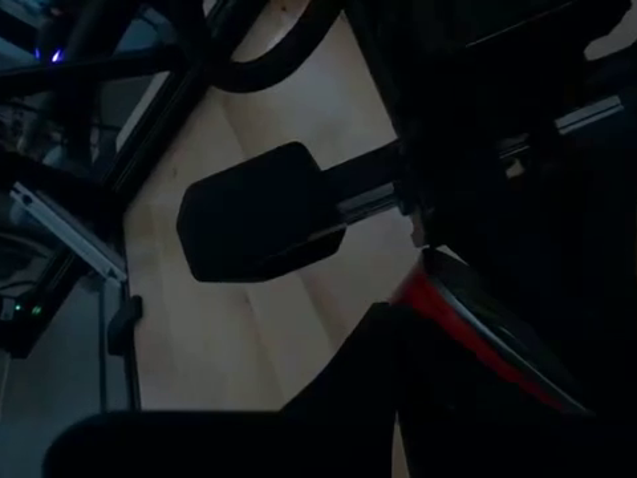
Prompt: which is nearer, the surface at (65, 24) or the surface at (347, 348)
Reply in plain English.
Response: Should be the surface at (347, 348).

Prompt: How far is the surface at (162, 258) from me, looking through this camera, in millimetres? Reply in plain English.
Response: It's about 426 mm away.

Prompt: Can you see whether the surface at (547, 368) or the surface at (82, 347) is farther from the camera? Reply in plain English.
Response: I think the surface at (82, 347).

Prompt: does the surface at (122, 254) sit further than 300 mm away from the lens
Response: Yes.

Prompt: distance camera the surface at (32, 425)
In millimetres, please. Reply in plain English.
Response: It's roughly 2797 mm from the lens.

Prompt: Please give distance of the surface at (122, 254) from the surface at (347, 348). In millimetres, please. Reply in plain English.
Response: I get 475 mm.

